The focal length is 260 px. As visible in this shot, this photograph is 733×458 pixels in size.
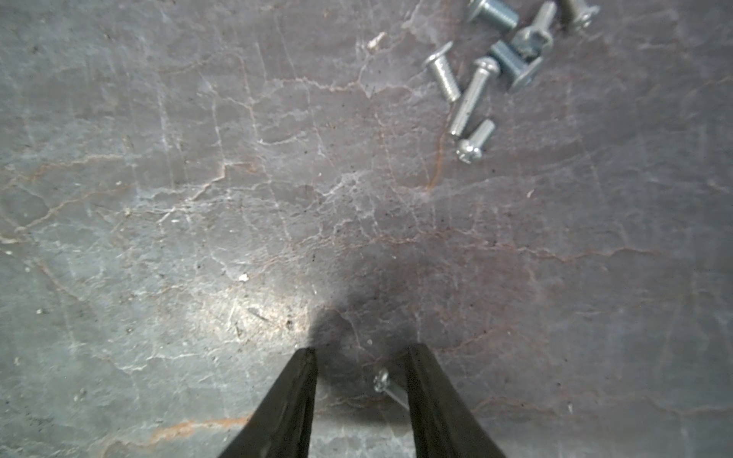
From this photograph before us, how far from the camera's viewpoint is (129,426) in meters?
0.108

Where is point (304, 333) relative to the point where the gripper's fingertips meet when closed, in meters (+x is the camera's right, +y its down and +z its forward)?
(-0.022, -0.010, 0.004)

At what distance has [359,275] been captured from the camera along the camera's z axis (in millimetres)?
96

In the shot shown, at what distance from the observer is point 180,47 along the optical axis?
95 millimetres

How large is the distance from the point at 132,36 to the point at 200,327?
106 mm

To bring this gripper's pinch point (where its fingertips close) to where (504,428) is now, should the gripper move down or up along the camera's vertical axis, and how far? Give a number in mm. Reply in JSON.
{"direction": "down", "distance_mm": 22}

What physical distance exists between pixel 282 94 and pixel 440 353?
107 millimetres

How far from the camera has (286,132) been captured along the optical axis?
9.4 centimetres

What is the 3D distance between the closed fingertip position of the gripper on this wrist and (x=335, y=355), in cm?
1.2

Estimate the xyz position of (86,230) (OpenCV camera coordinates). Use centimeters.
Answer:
(-11.0, 0.3, 10.3)

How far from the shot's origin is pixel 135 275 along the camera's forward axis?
0.103 m

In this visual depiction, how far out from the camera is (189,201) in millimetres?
99

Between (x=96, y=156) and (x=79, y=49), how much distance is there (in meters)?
0.038

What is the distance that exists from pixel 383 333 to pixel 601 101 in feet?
0.350

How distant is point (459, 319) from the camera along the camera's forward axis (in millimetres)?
95

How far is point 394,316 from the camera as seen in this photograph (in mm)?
97

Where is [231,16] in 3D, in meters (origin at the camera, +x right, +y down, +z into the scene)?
(-0.047, -0.069, 0.092)

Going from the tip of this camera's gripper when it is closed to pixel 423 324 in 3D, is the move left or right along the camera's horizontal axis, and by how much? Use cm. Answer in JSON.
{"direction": "right", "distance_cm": 2.3}

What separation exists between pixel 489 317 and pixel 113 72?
0.542ft

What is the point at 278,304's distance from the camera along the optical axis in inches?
3.91

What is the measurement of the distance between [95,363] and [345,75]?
149 millimetres

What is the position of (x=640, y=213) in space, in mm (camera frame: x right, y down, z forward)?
(97, -3, 88)
